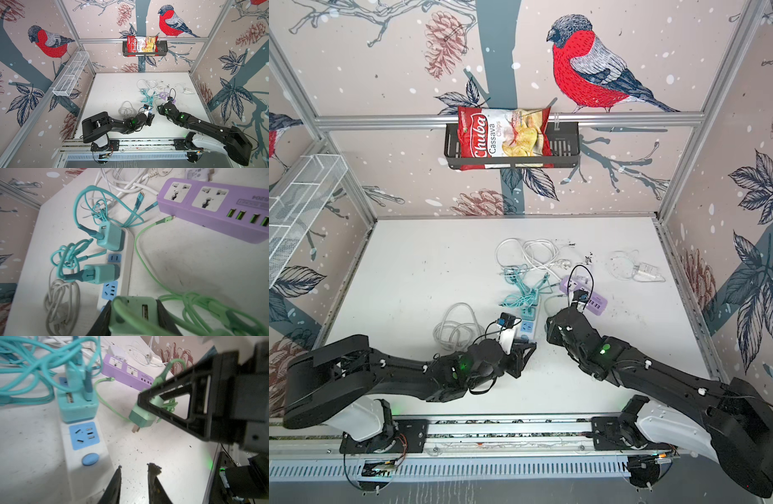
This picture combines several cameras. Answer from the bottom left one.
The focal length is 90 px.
* **the blue button seen at (90,459) breadth:** 1.4 cm
